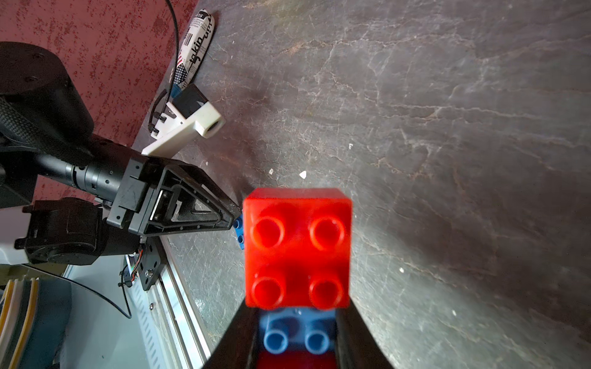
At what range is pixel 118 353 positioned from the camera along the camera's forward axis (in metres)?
0.384

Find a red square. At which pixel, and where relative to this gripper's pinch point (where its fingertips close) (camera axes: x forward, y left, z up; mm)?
(297, 249), offset (-35, -1, 32)

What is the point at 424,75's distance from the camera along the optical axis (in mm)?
186

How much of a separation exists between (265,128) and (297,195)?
0.775 feet

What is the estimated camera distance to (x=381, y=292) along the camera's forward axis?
0.567 feet

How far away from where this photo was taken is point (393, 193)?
0.182 m

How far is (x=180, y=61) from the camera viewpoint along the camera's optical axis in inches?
15.82

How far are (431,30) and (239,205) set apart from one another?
0.275 metres

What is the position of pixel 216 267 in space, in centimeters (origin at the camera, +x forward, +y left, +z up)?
(28.9, 10.5, -11.3)

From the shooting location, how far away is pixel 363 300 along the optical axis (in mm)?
179

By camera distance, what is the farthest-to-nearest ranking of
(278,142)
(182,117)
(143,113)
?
(143,113), (278,142), (182,117)

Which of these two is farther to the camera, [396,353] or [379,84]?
[379,84]

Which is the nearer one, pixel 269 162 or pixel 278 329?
pixel 278 329

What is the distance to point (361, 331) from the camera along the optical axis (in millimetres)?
68

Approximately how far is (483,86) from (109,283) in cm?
69.0

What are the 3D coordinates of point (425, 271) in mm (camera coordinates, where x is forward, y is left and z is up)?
(160, -103, -65)

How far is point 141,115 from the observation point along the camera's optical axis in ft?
1.890

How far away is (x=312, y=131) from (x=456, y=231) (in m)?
0.159
